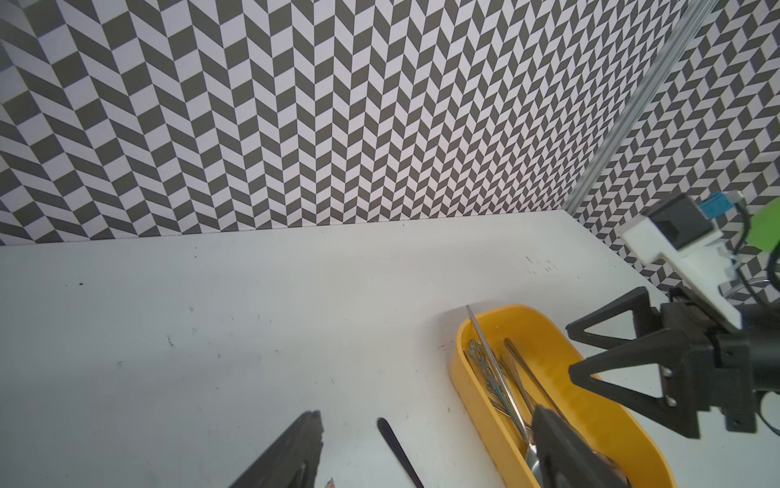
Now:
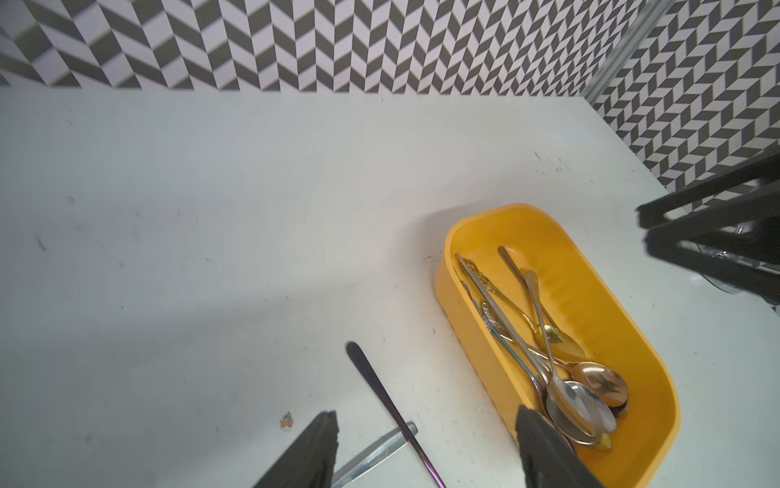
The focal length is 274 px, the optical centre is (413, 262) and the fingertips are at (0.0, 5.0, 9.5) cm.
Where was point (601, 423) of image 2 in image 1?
out of view
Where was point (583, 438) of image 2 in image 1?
out of view
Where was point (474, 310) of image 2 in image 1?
[481, 390]
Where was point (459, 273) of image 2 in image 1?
[469, 358]
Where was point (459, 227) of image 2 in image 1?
[468, 322]
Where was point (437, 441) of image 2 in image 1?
out of view
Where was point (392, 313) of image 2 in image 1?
[414, 394]
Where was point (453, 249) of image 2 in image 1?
[463, 339]
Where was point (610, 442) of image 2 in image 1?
out of view
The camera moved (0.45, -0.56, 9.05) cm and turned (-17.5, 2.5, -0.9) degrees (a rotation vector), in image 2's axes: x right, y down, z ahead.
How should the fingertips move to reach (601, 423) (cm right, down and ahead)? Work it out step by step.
In image 1: out of view, so can't triangulate
Estimated depth ≈ 25.7 cm
Right of the camera ≈ 17.5 cm
Down from the camera ≈ 14.0 cm
Offset = (right, down, depth) - fingertips = (17.5, 14.0, 25.7) - (0.0, 5.0, 9.5) = (17.5, 9.0, 16.2) cm
Is that point where the fingertips would close? no
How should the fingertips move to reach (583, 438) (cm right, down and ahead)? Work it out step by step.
In image 1: out of view, so can't triangulate
Estimated depth ≈ 24.9 cm
Right of the camera ≈ 15.3 cm
Down from the camera ≈ 14.9 cm
Offset = (right, down, depth) - fingertips = (15.3, 14.9, 24.9) - (0.0, 5.0, 9.5) = (15.3, 9.9, 15.4) cm
Is that point where the fingertips would close? no
